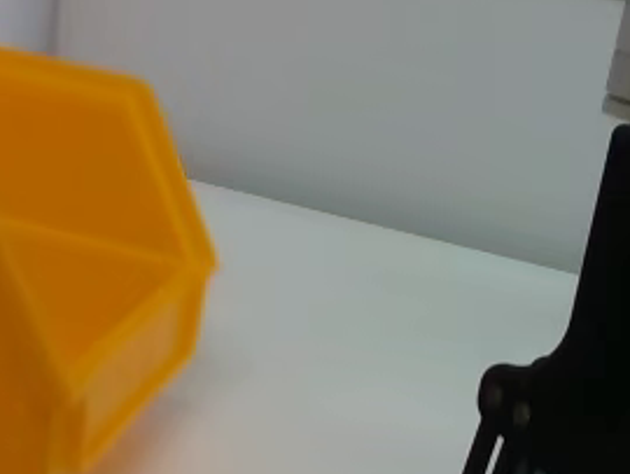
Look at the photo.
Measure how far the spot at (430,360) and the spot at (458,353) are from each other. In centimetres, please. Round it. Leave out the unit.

2

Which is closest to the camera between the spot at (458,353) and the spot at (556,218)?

spot at (458,353)

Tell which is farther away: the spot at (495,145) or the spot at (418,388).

spot at (495,145)

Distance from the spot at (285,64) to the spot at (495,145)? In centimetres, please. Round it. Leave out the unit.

13

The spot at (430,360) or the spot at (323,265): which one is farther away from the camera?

spot at (323,265)

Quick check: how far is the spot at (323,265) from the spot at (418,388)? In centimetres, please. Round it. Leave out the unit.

15

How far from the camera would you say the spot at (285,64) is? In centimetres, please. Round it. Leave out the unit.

82

